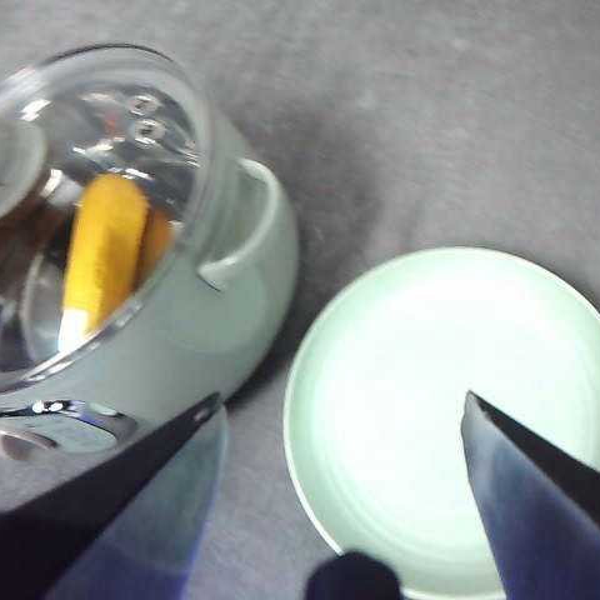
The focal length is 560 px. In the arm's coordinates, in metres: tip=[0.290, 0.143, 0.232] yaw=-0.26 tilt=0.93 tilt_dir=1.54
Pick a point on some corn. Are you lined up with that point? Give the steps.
Corn: pixel (108, 258)
Going straight down, the gripper lands at: (453, 535)
Gap right in the picture ≈ -0.207 m
Gap up in the picture ≈ 0.168 m
Picture right, in the arm's axes = (cos(yaw), sin(yaw)) = (cos(-0.26), sin(-0.26)) = (0.966, -0.257)
Picture up, in the arm's axes = (-sin(yaw), cos(yaw)) = (0.257, 0.966)
Move = gap right × picture right + gap up × picture up = -0.207 × (0.966, -0.257) + 0.168 × (0.257, 0.966) = (-0.157, 0.215) m
Goal = tip + move = (0.290, 0.143) + (-0.157, 0.215) = (0.133, 0.358) m
Length of the move = √((-0.157)² + 0.215²) = 0.266 m
Lined up (within 0.02 m)? 0.266 ≥ 0.02, so no
